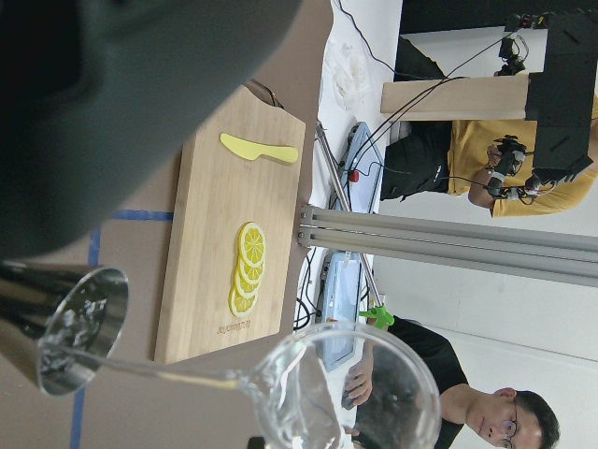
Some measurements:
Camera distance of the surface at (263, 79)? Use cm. around 59.6 centimetres
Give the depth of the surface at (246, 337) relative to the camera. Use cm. around 59.2 centimetres
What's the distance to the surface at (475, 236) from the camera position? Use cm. around 59.0 centimetres
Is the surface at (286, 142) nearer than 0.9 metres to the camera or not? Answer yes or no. yes
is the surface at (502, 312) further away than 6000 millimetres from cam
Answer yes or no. no
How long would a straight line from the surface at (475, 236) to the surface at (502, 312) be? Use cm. around 199.3 centimetres
